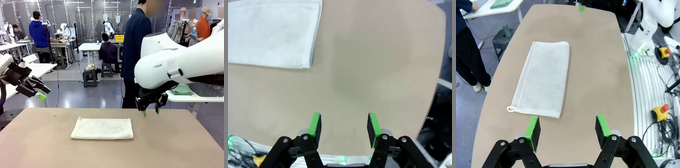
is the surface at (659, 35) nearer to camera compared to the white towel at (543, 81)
No.
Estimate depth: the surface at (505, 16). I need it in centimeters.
211.1 centimeters.
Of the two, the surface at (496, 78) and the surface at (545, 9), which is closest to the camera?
The surface at (496, 78).
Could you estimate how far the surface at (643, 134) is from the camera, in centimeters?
54.0 centimeters.
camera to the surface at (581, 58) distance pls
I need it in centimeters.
55.2 centimeters.
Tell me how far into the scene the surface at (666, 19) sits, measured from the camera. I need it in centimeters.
46.4 centimeters.
